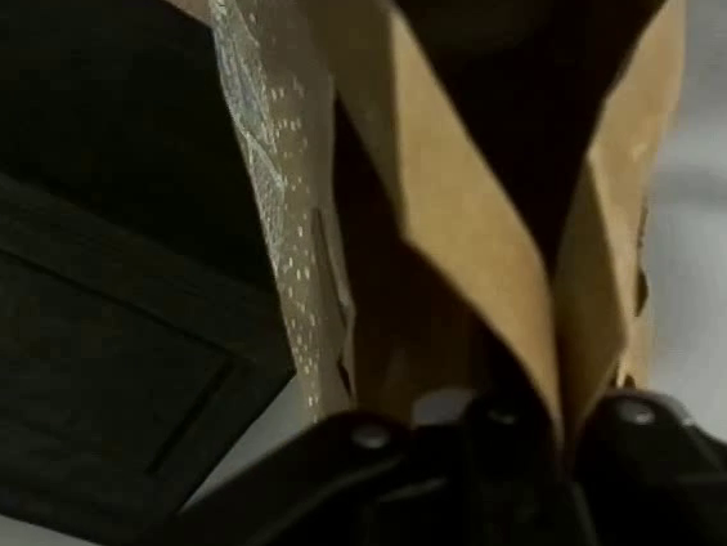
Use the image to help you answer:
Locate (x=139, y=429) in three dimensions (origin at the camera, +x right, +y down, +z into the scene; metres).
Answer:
(-0.293, 0.205, 1.228)

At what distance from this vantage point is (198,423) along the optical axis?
1233 millimetres

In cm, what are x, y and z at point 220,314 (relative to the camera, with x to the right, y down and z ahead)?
(-17.1, 5.0, 112.7)

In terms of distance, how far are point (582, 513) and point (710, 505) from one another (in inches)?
0.54

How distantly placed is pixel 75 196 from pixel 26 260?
0.337ft

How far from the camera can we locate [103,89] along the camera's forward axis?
1.226 m

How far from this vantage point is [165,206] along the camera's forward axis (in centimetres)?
111.5

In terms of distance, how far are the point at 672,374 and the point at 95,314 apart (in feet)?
2.157

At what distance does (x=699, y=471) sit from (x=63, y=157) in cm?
103.6

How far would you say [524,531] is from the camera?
95 millimetres

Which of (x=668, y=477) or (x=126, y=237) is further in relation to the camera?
(x=126, y=237)

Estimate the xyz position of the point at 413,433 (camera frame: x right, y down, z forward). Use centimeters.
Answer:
(0.7, 2.2, 12.6)

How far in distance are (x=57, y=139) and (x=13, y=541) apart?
67.5 cm

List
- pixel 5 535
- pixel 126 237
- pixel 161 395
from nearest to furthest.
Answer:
pixel 126 237 < pixel 161 395 < pixel 5 535

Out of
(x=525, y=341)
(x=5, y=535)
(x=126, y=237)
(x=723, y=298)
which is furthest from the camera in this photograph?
(x=5, y=535)

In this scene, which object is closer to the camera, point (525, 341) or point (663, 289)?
point (525, 341)

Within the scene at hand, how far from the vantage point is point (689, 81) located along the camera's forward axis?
97.2 cm

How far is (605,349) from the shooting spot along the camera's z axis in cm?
13.1

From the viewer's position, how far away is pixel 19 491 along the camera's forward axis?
1246 millimetres

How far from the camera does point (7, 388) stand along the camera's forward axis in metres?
1.174

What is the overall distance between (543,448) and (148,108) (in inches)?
47.58

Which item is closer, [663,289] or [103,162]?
[663,289]

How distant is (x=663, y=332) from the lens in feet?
2.850
